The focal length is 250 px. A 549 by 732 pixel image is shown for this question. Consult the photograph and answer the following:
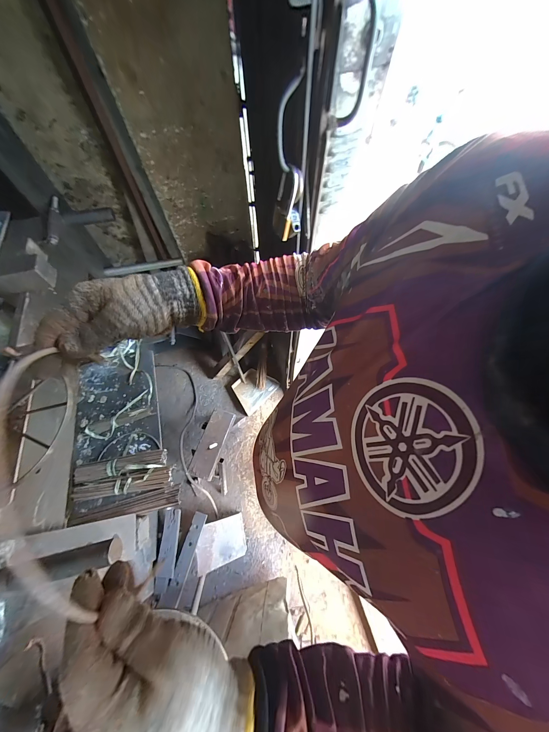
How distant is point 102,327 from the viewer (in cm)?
25.1

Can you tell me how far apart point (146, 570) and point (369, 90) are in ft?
4.206

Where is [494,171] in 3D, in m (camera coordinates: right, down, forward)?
(0.135, -0.120, 0.154)

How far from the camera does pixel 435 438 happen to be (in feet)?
0.530

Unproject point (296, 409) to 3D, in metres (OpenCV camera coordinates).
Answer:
(0.025, 0.051, 0.296)

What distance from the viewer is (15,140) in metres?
0.550

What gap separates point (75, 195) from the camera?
0.901 m

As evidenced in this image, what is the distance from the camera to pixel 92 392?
1.018 meters

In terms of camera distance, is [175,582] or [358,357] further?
[175,582]

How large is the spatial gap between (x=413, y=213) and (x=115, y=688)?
1.281ft

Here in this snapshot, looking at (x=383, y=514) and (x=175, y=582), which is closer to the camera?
(x=383, y=514)

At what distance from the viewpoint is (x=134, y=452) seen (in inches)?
36.38

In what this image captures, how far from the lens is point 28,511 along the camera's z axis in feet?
1.437

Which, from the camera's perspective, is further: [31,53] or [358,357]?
[31,53]

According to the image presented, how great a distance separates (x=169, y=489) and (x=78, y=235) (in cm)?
84.1

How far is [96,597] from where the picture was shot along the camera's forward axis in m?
0.190

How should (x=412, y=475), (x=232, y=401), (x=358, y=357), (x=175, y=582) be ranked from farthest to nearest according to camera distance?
(x=232, y=401) > (x=175, y=582) > (x=358, y=357) > (x=412, y=475)

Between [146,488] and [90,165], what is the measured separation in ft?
3.624

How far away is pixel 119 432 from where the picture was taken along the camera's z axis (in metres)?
0.954

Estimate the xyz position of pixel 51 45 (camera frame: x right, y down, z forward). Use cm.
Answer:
(-54.6, -78.4, 61.2)

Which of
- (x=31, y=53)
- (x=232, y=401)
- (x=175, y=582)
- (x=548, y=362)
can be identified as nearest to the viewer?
(x=548, y=362)

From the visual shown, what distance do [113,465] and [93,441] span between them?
0.151 meters

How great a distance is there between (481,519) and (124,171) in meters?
1.140
